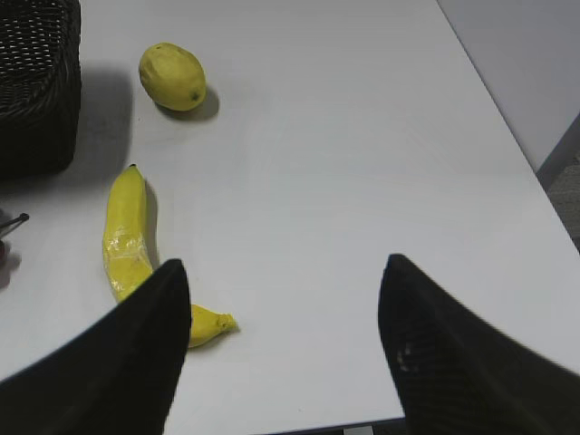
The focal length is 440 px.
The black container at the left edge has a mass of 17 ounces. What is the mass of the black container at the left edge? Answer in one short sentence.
The black container has a mass of 17 ounces.
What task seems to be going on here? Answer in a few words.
Picking up fruit with a gripper
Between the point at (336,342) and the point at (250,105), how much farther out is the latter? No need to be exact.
Roughly 6 in.
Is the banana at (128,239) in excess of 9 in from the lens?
Yes.
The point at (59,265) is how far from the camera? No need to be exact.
Roughly 15 in.
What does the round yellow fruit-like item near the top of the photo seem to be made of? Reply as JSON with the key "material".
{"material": "plastic"}
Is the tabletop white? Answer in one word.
Yes
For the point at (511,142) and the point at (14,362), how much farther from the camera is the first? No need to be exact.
Roughly 5 in.
